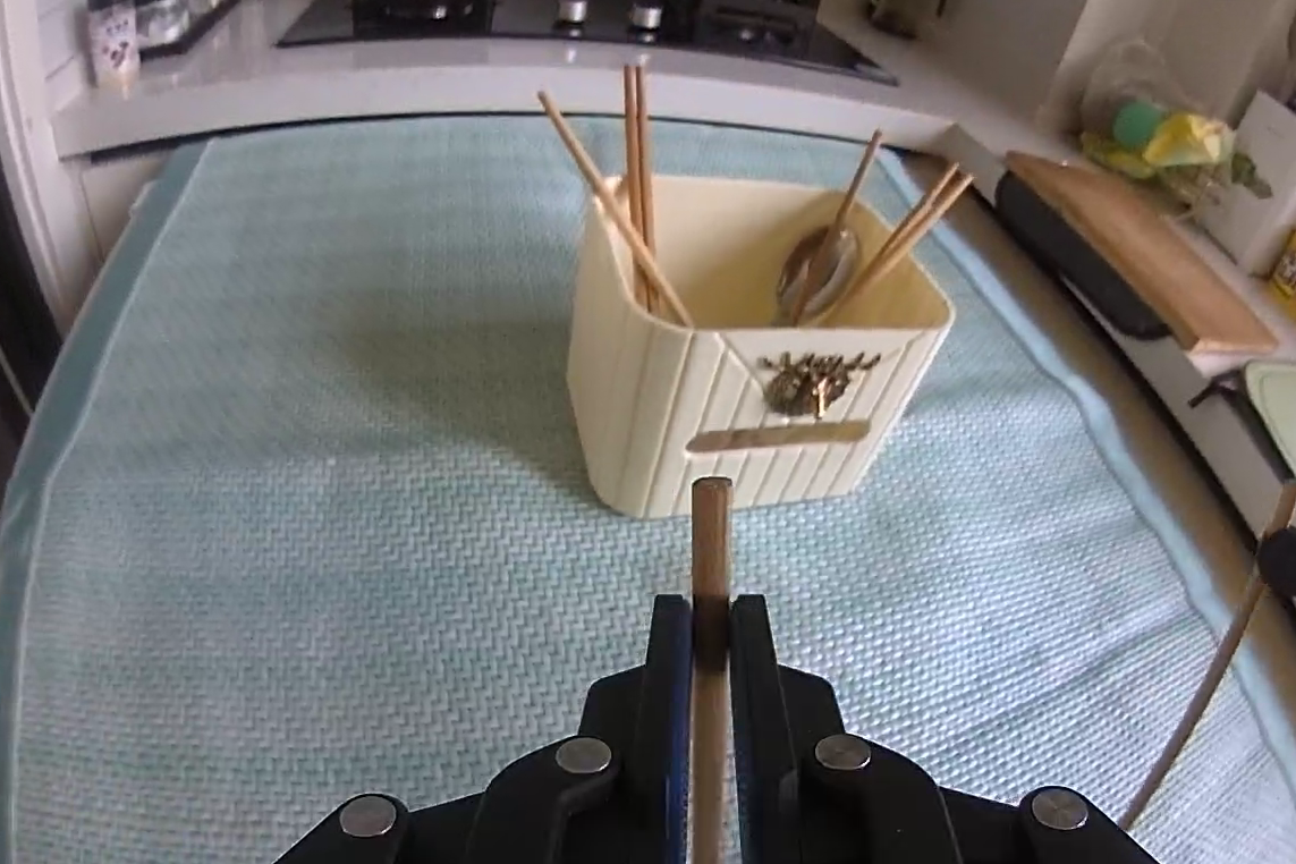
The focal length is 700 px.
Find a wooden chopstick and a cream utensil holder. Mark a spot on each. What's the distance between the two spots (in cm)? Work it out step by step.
Wooden chopstick: at (585, 166), depth ≈ 31.3 cm
Cream utensil holder: at (667, 400), depth ≈ 29.2 cm
Difference across the image ≈ 12.1 cm
Depth difference = 31.3 - 29.2 = 2.1 cm
Distance = √(difference across the image² + depth difference²) = √(12.1² + 2.1²) = 12.3 cm
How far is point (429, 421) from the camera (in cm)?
36.6
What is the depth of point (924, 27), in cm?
107.5
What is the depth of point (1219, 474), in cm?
47.7
